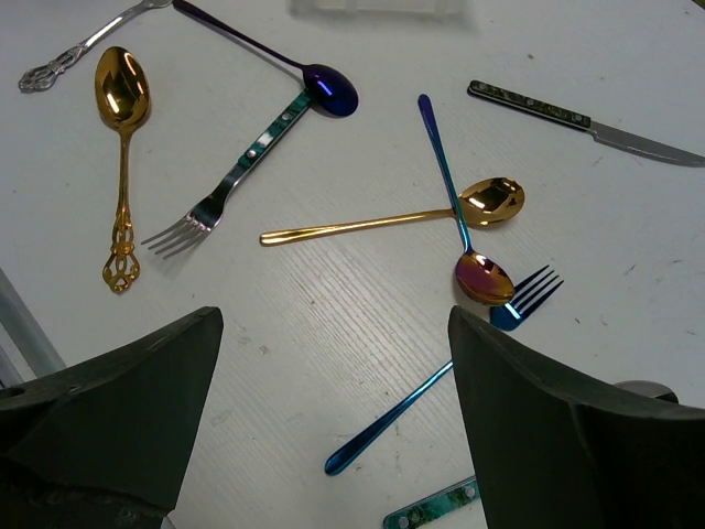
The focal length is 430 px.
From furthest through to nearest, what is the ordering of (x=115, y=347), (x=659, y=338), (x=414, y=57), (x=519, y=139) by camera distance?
1. (x=414, y=57)
2. (x=519, y=139)
3. (x=659, y=338)
4. (x=115, y=347)

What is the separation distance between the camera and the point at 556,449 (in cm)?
7.3

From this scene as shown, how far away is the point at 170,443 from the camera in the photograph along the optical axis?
0.11 m

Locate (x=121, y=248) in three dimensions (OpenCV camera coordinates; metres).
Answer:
(-0.171, -0.017, 0.317)

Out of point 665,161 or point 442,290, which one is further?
point 665,161

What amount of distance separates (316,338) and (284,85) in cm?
23.1

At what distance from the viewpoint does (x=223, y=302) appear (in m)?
0.31

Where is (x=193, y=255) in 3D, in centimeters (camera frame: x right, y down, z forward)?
(-11.9, -1.2, 32.1)

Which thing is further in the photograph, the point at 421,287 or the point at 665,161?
the point at 665,161

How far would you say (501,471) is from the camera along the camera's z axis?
0.10m

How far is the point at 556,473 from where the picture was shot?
0.07 m

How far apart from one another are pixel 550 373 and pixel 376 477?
0.719ft

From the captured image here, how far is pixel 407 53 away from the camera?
410 mm

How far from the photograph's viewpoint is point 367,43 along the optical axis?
411 millimetres

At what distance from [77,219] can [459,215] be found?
29.5cm

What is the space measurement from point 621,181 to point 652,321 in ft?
0.42

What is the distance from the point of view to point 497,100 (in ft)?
1.30

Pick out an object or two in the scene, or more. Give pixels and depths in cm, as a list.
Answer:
- blue fork (426, 386): 29.8 cm
- purple spoon (320, 86): 37.1 cm
- ornate gold spoon (121, 132): 35.0 cm
- plain gold spoon (419, 217): 34.6 cm
- teal-handled fork (236, 181): 34.0 cm
- iridescent spoon (468, 247): 33.9 cm
